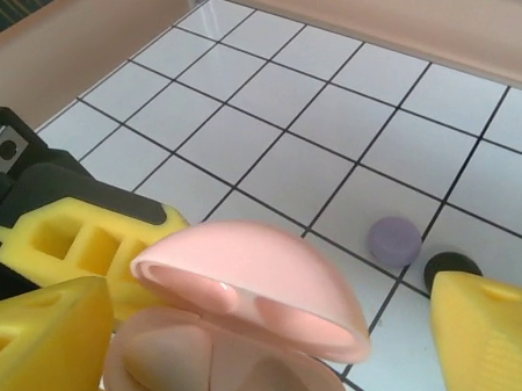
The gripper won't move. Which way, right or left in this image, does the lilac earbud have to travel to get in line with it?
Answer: Left.
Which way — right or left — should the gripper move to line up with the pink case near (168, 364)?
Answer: Left.
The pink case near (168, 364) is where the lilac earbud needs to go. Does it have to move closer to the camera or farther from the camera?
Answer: Closer.
